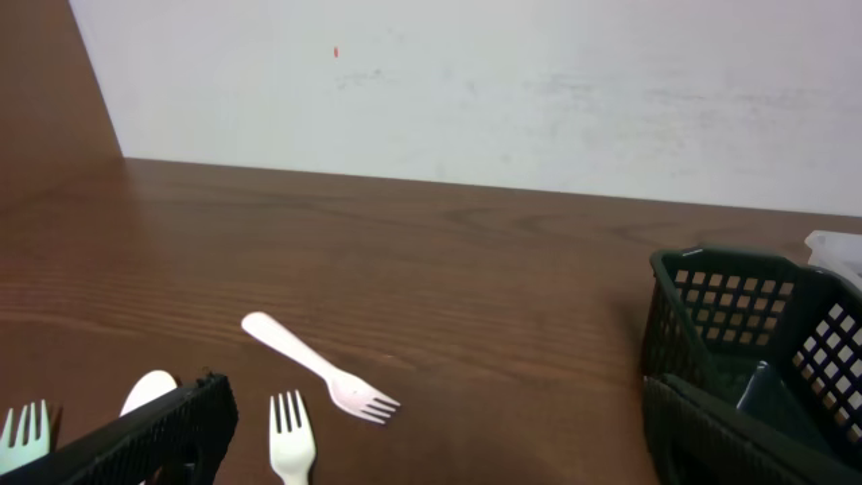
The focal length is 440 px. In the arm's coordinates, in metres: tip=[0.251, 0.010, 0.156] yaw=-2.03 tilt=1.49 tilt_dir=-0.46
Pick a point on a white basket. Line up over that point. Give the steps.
White basket: at (830, 251)
Spot straight below the gripper: below the image
Offset right in the image ≈ 0.297 m
Offset up in the image ≈ 0.208 m
Image right, in the arm's axes = (cos(yaw), sin(yaw)) = (cos(-2.03), sin(-2.03)) = (-0.443, -0.896)
Image up, in the arm's axes = (-sin(yaw), cos(yaw)) = (0.896, -0.443)
Move = offset right × image right + offset up × image up = 0.297 × (-0.443, -0.896) + 0.208 × (0.896, -0.443) = (0.055, -0.358) m
New position = tip + move = (0.251, 0.010) + (0.055, -0.358) = (0.306, -0.348) m
Distance to move = √(0.055² + (-0.358)²) = 0.362 m
Lined up before moving (within 0.02 m)? 0.362 ≥ 0.02, so no
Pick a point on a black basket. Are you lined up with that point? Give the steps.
Black basket: at (756, 322)
Spot straight below the gripper: below the image
Offset right in the image ≈ 0.251 m
Offset up in the image ≈ 0.188 m
Image right, in the arm's axes = (cos(yaw), sin(yaw)) = (cos(-2.03), sin(-2.03)) = (-0.443, -0.896)
Image up, in the arm's axes = (-sin(yaw), cos(yaw)) = (0.896, -0.443)
Move = offset right × image right + offset up × image up = 0.251 × (-0.443, -0.896) + 0.188 × (0.896, -0.443) = (0.057, -0.308) m
New position = tip + move = (0.251, 0.010) + (0.057, -0.308) = (0.308, -0.298) m
Distance to move = √(0.057² + (-0.308)²) = 0.313 m
Lined up (within 0.02 m)? 0.313 ≥ 0.02, so no
